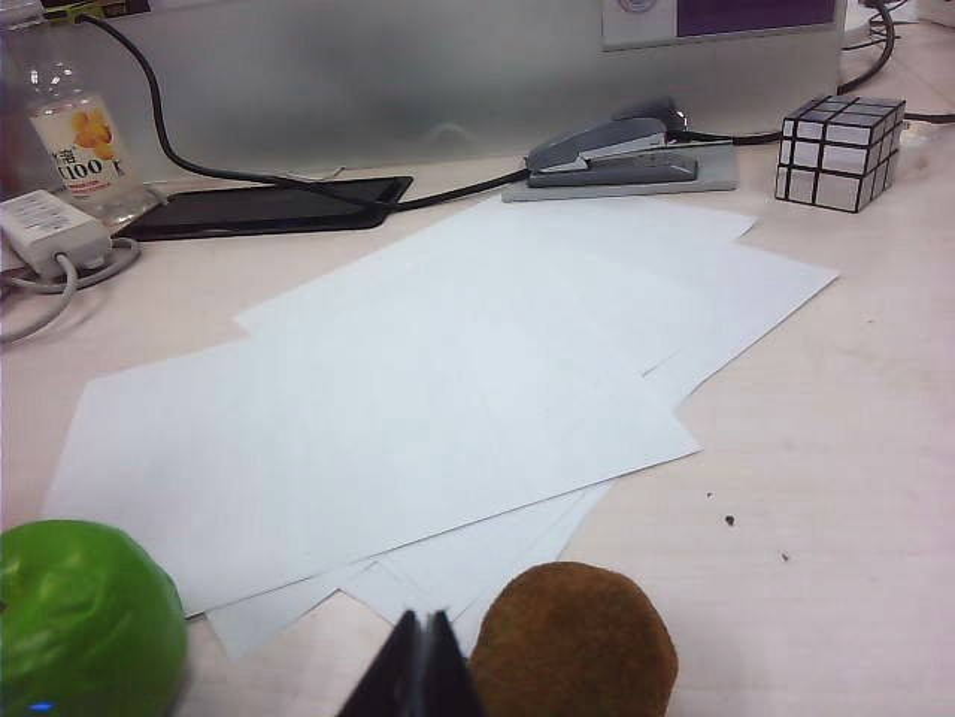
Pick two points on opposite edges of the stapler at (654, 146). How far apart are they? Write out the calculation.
Physical span ≈ 17.0 cm
Opposite edges: (531, 153), (730, 142)
Span in the image = √((730 - 531)² + (153 - 142)²) = 199 px
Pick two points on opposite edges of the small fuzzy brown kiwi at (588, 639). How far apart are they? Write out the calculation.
Physical span ≈ 5.1 cm
Opposite edges: (479, 639), (669, 639)
Span in the image = 669 - 479 = 190 px
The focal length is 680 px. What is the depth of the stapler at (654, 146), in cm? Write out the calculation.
Depth = focal length × physical span / span in the image = 680 × 17.0 / 199 = 58.1 cm
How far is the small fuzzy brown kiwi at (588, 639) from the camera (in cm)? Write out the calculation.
Depth = focal length × physical span / span in the image = 680 × 5.1 / 190 = 18.3 cm
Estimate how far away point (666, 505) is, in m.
0.273
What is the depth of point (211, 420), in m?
0.370
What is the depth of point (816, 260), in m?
0.410
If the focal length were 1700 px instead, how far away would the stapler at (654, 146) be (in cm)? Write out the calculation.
Depth = focal length × physical span / span in the image = 1700 × 17.0 / 199 = 145.2 cm
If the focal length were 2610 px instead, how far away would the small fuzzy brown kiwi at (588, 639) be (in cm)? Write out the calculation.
Depth = focal length × physical span / span in the image = 2610 × 5.1 / 190 = 70.1 cm
